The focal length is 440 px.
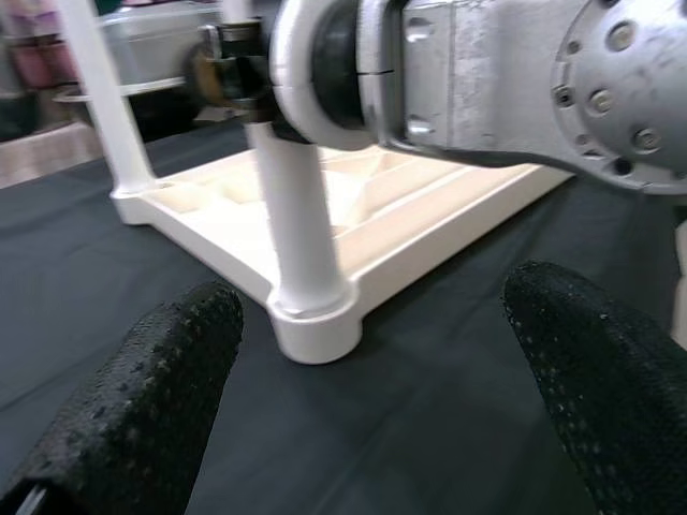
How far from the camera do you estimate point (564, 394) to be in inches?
3.15

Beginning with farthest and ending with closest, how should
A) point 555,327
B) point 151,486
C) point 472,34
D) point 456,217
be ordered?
1. point 456,217
2. point 472,34
3. point 555,327
4. point 151,486

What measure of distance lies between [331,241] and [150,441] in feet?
0.606

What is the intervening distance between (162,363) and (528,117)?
110mm

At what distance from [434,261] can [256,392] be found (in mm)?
159

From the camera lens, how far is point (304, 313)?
0.813 feet

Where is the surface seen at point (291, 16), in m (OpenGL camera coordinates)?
(-0.019, 0.084, -0.151)

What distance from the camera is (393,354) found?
0.260 meters

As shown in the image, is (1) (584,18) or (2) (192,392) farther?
(1) (584,18)

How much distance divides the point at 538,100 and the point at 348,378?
0.177 meters

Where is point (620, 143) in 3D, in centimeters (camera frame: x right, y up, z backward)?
(6.8, 2.8, -10.7)

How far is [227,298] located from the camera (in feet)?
0.305

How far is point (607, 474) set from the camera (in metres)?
0.070

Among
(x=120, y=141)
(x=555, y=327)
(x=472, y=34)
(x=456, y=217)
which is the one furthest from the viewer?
(x=120, y=141)

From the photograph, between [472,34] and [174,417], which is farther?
[472,34]

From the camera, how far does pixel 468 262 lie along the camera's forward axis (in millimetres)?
341

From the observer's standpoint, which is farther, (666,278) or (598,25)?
(666,278)

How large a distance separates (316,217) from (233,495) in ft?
0.442

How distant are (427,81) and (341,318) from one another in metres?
0.149

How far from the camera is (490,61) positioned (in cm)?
12.0

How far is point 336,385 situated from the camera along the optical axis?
24.3cm

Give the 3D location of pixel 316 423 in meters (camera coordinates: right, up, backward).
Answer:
(-0.015, -0.084, -0.221)

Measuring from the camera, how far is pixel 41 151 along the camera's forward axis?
1.072m
